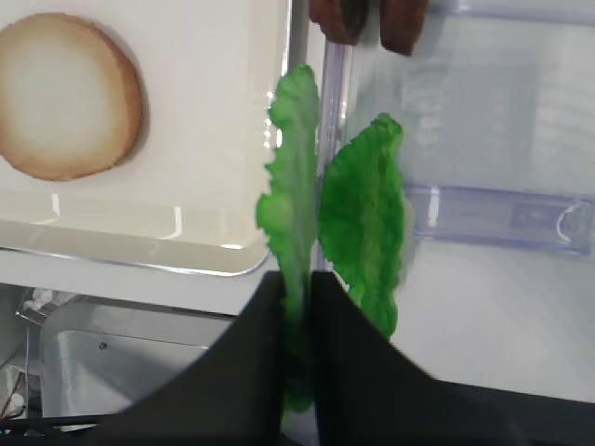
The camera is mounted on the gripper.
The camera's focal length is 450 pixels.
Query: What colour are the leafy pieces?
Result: Bright green
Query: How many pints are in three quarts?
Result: 6 pints
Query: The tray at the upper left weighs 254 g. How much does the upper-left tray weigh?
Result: 254 g
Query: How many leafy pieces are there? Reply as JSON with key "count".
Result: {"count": 2}
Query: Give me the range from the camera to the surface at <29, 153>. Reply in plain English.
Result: Looks like 27.4 centimeters.
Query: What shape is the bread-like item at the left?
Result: Round
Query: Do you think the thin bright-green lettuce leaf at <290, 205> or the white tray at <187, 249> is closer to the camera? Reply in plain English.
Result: It's the thin bright-green lettuce leaf.
